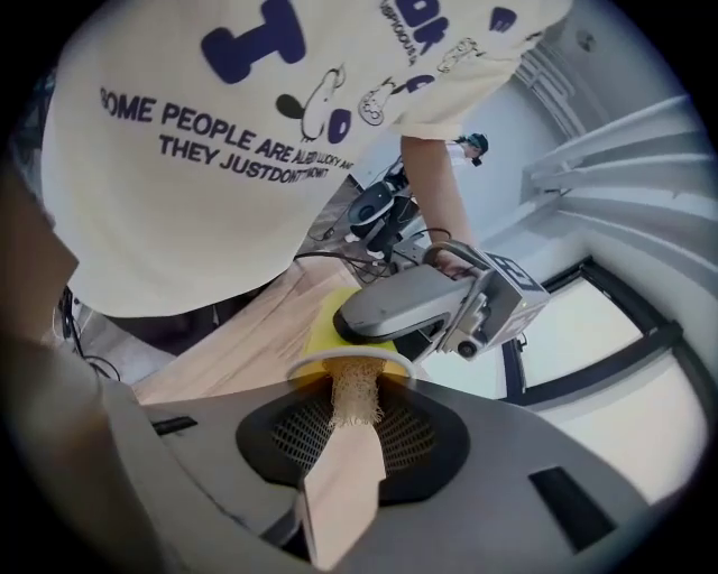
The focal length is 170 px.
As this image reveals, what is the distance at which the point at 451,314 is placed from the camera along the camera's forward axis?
114 mm

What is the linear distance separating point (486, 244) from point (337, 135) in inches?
80.33

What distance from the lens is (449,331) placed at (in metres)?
0.14

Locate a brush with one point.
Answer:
(340, 493)

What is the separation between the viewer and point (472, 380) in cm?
85.1

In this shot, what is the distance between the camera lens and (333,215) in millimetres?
1680

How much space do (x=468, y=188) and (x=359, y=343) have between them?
2239mm

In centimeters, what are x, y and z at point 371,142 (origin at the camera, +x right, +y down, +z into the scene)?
(1.3, -13.7, 13.3)

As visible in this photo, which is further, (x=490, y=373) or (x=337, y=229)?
(x=337, y=229)

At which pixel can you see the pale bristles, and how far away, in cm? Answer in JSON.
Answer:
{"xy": [357, 389], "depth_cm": 8.9}

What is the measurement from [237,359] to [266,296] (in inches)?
4.53

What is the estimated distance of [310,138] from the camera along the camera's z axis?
7.2 centimetres

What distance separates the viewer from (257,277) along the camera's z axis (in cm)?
20.8

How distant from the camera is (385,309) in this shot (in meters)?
0.08

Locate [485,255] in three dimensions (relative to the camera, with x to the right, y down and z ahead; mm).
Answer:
(108, -27, 124)

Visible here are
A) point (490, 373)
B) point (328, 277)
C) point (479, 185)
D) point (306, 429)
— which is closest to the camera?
point (306, 429)

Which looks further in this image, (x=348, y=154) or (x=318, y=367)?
(x=348, y=154)

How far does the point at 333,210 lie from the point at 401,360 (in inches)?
73.81

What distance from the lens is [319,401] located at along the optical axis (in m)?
0.08
